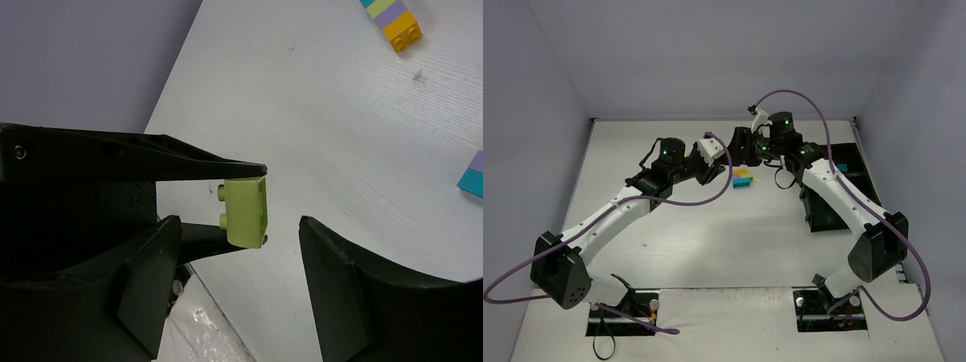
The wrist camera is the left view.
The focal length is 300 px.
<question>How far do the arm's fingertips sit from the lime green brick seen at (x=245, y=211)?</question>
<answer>0.9 cm.</answer>
